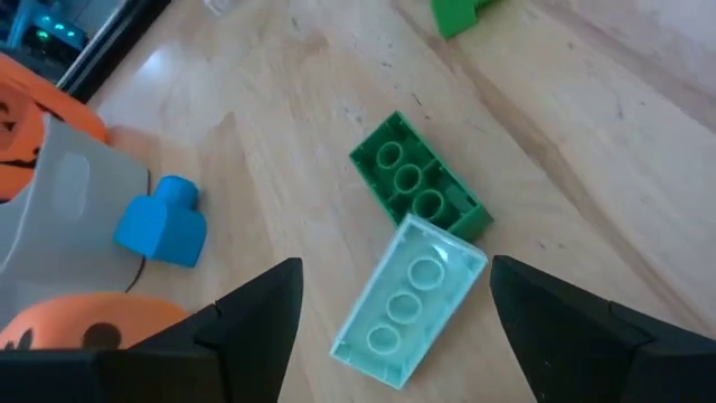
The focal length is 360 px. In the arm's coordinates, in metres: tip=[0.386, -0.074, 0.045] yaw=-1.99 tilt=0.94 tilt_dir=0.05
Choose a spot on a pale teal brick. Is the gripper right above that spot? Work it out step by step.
Pale teal brick: pixel (408, 302)
Going straight down, the gripper lands at: (429, 286)
Error right in the picture ≈ -0.009 m
Error up in the picture ≈ -0.004 m
Picture right, in the arm's axes = (cos(yaw), sin(yaw)) = (cos(-1.99), sin(-1.99)) = (-0.407, -0.913)
Picture up, in the arm's axes = (-sin(yaw), cos(yaw)) = (0.913, -0.407)
Move = error right × picture right + error up × picture up = -0.009 × (-0.407, -0.913) + (-0.004) × (0.913, -0.407) = (0.000, 0.010) m
Target = tip + move = (0.386, -0.074) + (0.000, 0.010) = (0.386, -0.064) m
Length of the move = √(0.000² + 0.010²) = 0.010 m
Lined up (within 0.02 m)? 0.010 < 0.02, so yes
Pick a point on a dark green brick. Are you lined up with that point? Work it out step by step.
Dark green brick: pixel (420, 191)
Going straight down, the gripper lands at: (429, 286)
Error right in the picture ≈ 0.000 m
Error up in the picture ≈ 0.039 m
Picture right, in the arm's axes = (cos(yaw), sin(yaw)) = (cos(-1.99), sin(-1.99)) = (-0.407, -0.913)
Picture up, in the arm's axes = (-sin(yaw), cos(yaw)) = (0.913, -0.407)
Move = error right × picture right + error up × picture up = 0.000 × (-0.407, -0.913) + 0.039 × (0.913, -0.407) = (0.036, -0.016) m
Target = tip + move = (0.386, -0.074) + (0.036, -0.016) = (0.422, -0.090) m
Length of the move = √(0.036² + (-0.016)²) = 0.039 m
Lined up (within 0.02 m)? 0.039 ≥ 0.02, so no
